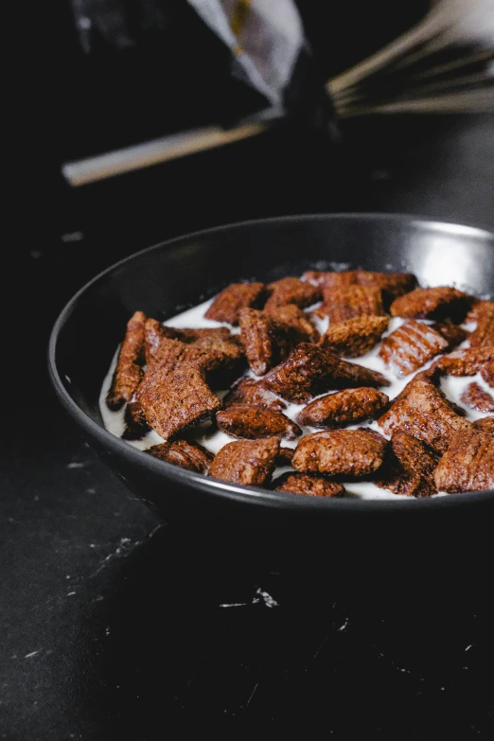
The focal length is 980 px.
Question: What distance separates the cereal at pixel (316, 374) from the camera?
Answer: 25 cm

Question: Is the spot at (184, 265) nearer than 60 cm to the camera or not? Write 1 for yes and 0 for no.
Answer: 1

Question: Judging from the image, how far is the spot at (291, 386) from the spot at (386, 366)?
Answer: 4 cm

